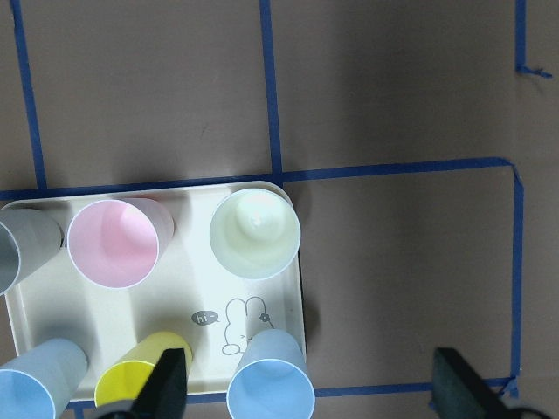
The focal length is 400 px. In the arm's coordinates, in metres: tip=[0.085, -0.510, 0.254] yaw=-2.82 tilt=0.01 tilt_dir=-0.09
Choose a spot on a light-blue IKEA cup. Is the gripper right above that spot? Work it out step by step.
Light-blue IKEA cup: at (39, 381)
Going straight down, the gripper lands at: (299, 240)
Gap right in the image ≈ -0.231 m
Gap up in the image ≈ -0.107 m
Image right, in the arm's axes = (cos(yaw), sin(yaw)) = (cos(-2.82), sin(-2.82)) = (-0.949, -0.316)
Image up, in the arm's axes = (-sin(yaw), cos(yaw)) = (0.316, -0.949)
Move = gap right * image right + gap up * image up = -0.231 * (-0.949, -0.316) + (-0.107) * (0.316, -0.949) = (0.185, 0.175) m
New position = tip + move = (0.085, -0.510) + (0.185, 0.175) = (0.270, -0.335) m
Length of the move = sqrt(0.185^2 + 0.175^2) = 0.255 m
Lined up (within 0.02 m)? 0.255 >= 0.02, so no
